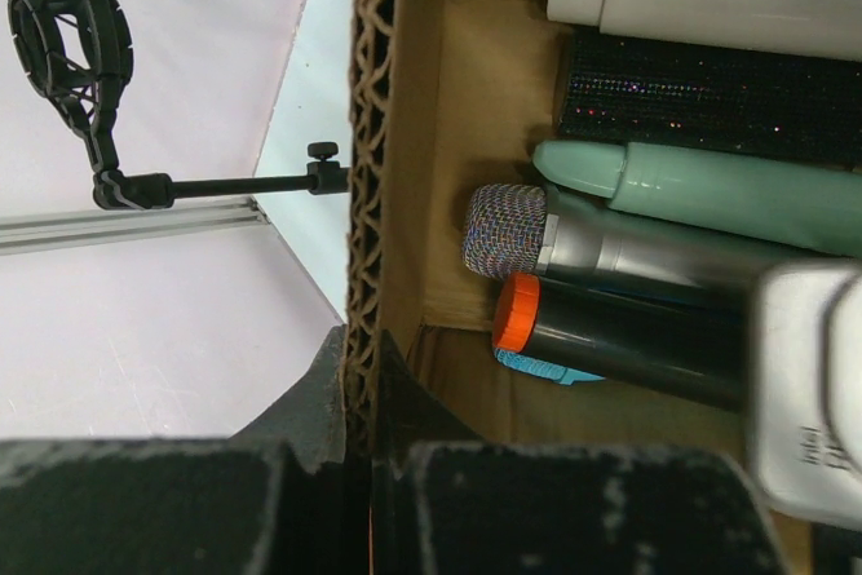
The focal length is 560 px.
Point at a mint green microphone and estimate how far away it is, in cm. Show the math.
Position in the image: (831, 212)
Edge pixels: (718, 229), (730, 153)
Span in pixels = √((730 - 718)² + (229 - 153)²) = 77 px
True span ≈ 2.5 cm
Distance = focal length · true span / span in pixels = 560 · 2.5 / 77 = 18.2 cm
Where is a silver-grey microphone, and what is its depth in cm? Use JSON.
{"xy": [542, 233], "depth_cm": 20.1}
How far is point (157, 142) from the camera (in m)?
0.674
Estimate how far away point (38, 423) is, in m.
0.513
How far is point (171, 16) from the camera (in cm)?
58.0
